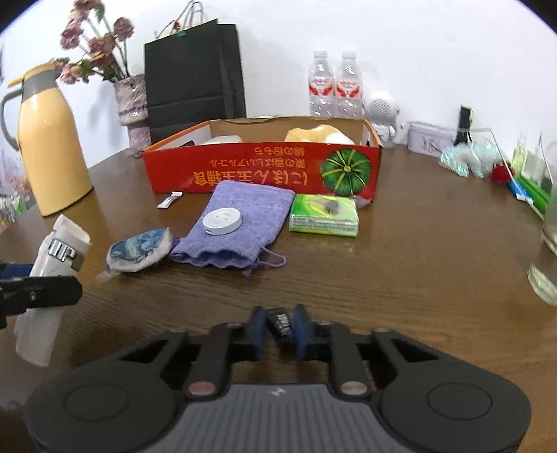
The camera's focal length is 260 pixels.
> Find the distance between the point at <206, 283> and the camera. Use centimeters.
Around 20.2 cm.
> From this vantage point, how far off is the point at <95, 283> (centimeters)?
Depth: 20.4 cm.
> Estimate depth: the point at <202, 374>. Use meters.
Maybe 0.061 m.
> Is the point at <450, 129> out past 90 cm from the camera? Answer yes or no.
No
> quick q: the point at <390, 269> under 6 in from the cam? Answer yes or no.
No
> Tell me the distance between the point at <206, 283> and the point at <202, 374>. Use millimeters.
Estimated: 147 mm.
